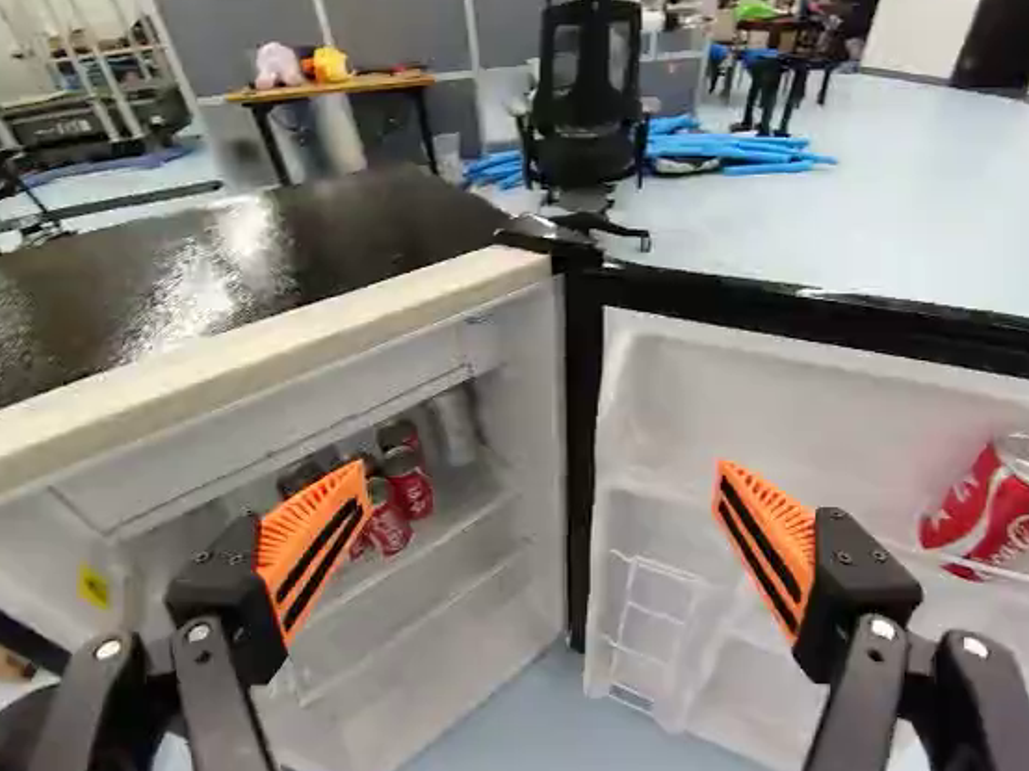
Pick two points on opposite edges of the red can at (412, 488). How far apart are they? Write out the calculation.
True span ≈ 10.5 cm
Edge pixels: (395, 449), (425, 517)
Apparent span = √((425 − 395)² + (517 − 449)²) = 74 px
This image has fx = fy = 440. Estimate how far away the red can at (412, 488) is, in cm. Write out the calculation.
Distance from the camera = focal length × true span / apparent span = 440 × 10.5 / 74 = 62.4 cm
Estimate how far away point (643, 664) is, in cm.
60.5
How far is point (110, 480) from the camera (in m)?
0.323
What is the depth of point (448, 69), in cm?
262.6
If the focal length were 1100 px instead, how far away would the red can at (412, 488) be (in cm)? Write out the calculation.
Distance from the camera = focal length × true span / apparent span = 1100 × 10.5 / 74 = 156.1 cm
